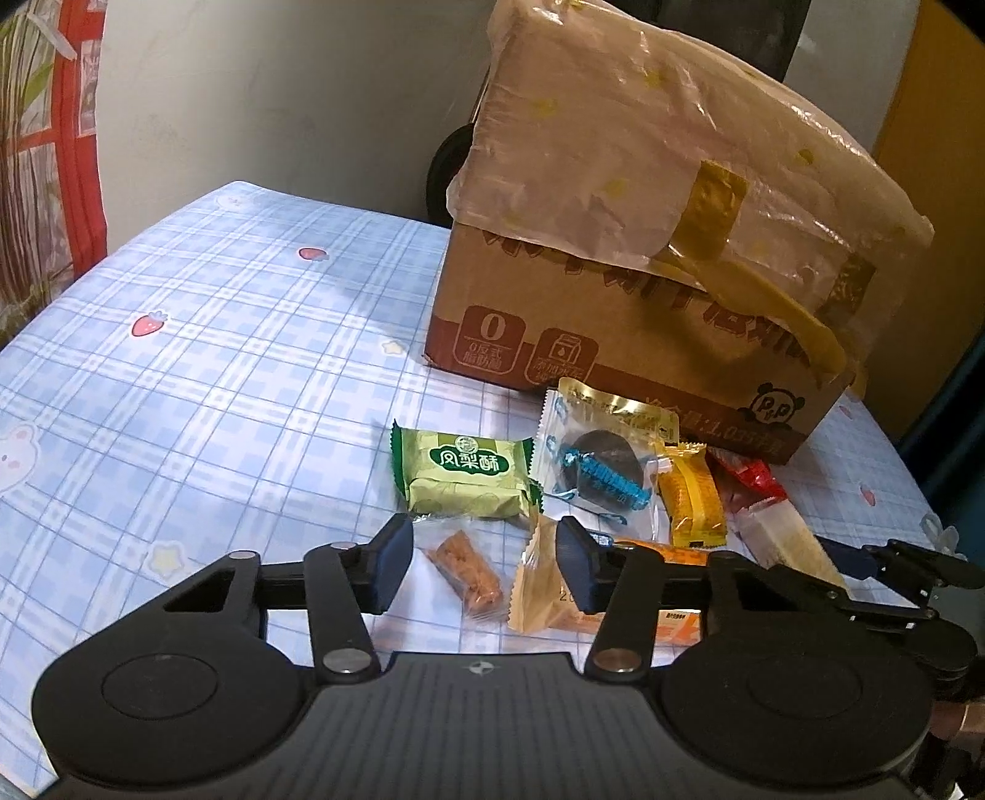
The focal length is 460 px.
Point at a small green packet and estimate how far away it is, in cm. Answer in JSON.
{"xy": [442, 473], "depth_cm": 20.6}
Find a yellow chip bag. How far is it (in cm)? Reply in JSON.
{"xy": [689, 493], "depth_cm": 24.2}
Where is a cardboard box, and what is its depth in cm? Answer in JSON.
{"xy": [521, 315], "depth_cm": 25.1}
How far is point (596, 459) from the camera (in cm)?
21.9
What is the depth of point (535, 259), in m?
0.227
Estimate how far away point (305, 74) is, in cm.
84.9
